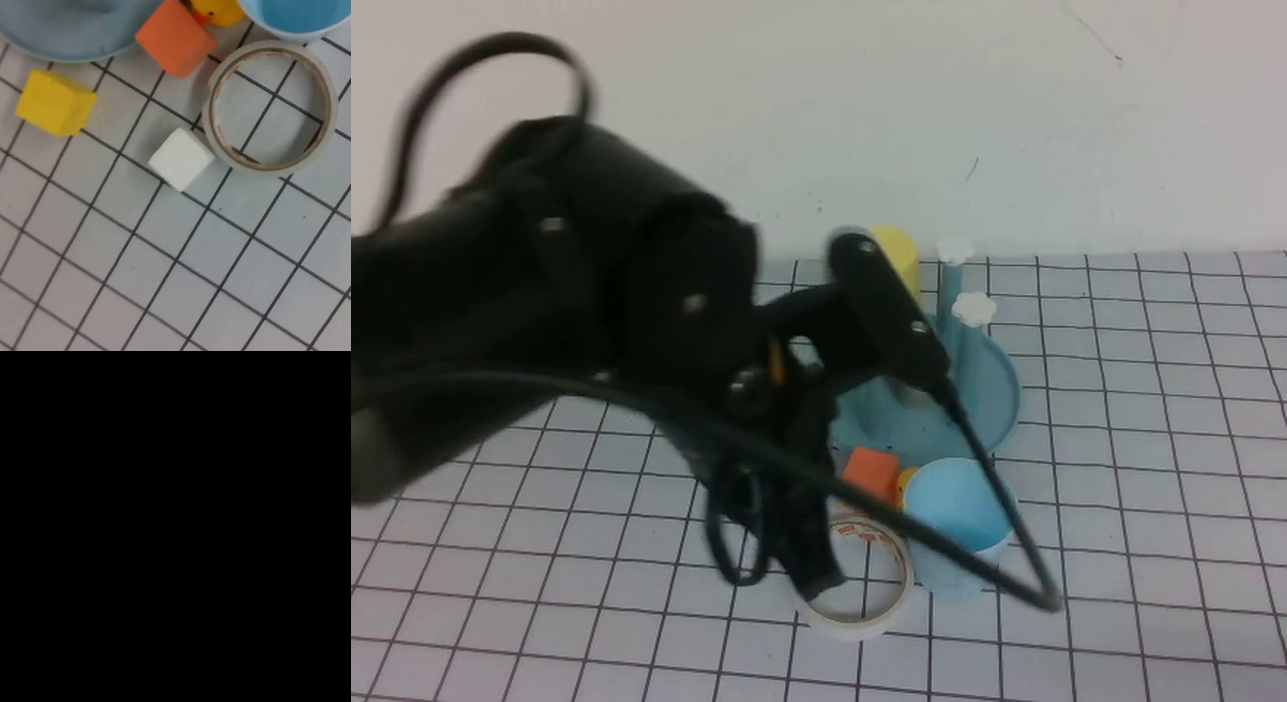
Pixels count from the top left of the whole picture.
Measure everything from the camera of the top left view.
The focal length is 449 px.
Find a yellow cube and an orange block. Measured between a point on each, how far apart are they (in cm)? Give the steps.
Yellow cube: at (56, 103), depth ~ 32.0 cm
Orange block: at (175, 36), depth ~ 30.2 cm
Offset across the image ~ 9.6 cm
Depth offset = 32.0 - 30.2 = 1.8 cm
Total distance = sqrt(offset across the image**2 + depth offset**2) = sqrt(9.6**2 + 1.8**2) = 9.8 cm
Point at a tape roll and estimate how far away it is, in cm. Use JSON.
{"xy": [270, 106], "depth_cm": 32.7}
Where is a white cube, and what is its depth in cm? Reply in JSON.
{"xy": [182, 159], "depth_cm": 31.6}
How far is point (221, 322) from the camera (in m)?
0.349
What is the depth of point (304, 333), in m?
0.336
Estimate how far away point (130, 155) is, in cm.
35.1
